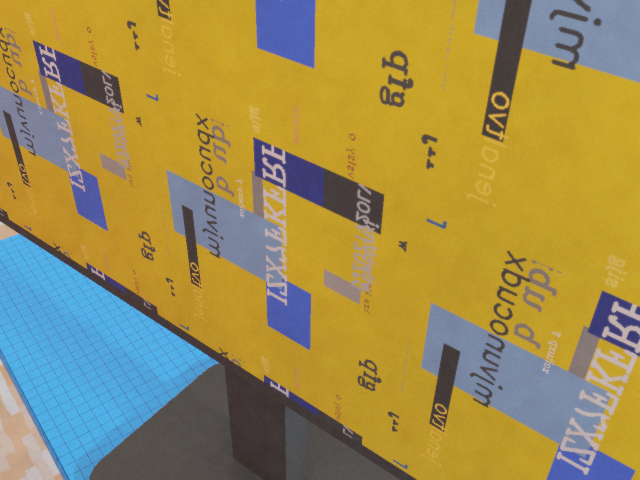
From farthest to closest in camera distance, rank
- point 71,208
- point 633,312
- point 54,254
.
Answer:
point 54,254 > point 71,208 > point 633,312

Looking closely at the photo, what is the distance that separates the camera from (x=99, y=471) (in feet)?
1.892

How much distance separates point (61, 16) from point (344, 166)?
0.642 ft

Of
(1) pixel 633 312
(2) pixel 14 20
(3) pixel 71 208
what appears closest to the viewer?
(1) pixel 633 312

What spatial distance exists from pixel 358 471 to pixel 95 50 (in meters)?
0.369

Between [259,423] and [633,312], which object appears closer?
[633,312]

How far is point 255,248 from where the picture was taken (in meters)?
0.406

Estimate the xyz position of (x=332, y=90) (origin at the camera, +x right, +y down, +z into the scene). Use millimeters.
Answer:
(5, -63, 313)

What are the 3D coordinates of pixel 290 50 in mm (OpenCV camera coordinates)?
(-13, -81, 316)

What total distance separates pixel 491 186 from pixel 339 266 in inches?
4.16

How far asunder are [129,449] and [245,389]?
0.141 m

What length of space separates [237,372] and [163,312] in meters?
0.069

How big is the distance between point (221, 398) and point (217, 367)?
1.40 inches

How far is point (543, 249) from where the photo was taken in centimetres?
28.6

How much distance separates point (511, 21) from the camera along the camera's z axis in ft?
0.811

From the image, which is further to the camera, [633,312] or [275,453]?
[275,453]

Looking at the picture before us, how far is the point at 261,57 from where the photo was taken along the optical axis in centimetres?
32.9

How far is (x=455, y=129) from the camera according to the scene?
11.16 inches

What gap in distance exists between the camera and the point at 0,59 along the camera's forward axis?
477mm

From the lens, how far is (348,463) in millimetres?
587

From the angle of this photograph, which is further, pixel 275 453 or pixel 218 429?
pixel 218 429

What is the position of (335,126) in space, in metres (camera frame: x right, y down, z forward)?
(0.007, -0.049, 0.322)

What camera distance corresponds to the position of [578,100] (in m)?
0.247
